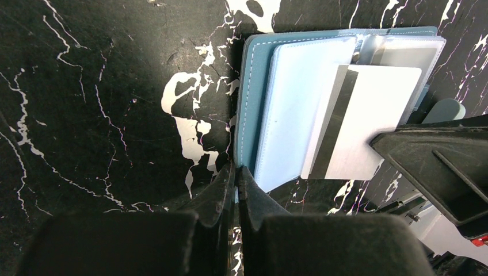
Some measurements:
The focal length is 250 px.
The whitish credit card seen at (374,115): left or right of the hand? Right
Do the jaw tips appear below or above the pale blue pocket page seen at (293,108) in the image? Below
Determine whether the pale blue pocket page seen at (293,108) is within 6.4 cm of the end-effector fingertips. Yep
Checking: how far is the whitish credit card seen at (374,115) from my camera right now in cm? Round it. Approx. 15 cm
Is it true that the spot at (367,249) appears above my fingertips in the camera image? Nope
